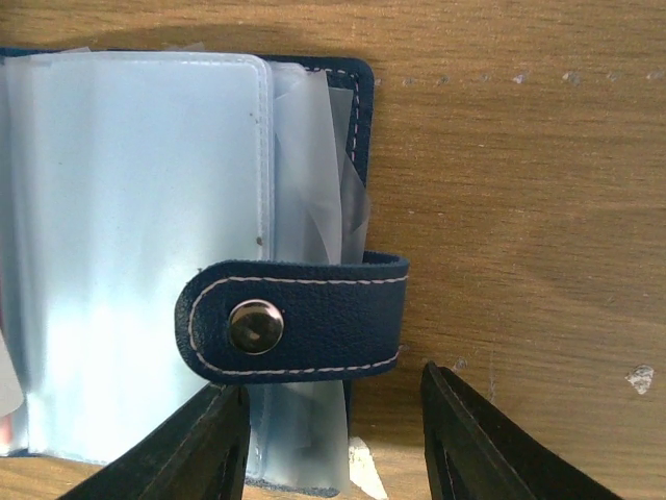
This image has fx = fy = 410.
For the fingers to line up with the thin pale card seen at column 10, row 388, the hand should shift 7.6cm left.
